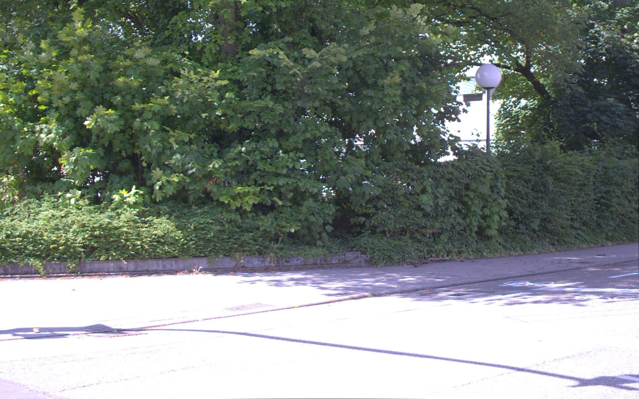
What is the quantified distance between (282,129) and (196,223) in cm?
220

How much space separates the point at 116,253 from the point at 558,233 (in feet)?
34.7

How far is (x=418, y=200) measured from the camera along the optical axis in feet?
67.4

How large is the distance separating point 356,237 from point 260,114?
3.11m

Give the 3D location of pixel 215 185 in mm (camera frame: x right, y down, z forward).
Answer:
(-1661, -160, 18539)

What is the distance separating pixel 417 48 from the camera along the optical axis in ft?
66.6

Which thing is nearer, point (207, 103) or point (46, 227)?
point (46, 227)

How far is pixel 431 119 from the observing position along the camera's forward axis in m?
20.3

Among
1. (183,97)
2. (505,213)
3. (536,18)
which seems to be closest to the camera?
(183,97)

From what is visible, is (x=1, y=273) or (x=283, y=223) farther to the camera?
(x=283, y=223)

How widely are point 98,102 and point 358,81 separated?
467 cm

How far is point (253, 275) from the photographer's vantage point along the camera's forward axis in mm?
17899

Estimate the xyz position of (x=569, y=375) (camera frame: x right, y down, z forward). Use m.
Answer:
(1.97, 1.39, 8.89)

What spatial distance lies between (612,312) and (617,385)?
486 cm

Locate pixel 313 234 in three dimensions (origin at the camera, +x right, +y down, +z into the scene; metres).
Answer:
(-0.08, 0.66, 19.69)

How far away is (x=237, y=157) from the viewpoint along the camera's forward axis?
18.9 m

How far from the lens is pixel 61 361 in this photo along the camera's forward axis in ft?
32.7

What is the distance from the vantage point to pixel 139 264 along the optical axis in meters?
17.9

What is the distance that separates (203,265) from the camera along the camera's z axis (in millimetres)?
18247

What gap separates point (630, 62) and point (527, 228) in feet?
25.8

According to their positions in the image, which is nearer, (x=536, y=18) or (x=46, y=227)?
(x=46, y=227)

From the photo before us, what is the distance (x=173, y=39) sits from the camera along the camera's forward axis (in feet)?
67.7

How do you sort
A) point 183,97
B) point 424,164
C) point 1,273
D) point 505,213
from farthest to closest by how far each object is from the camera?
1. point 505,213
2. point 424,164
3. point 183,97
4. point 1,273
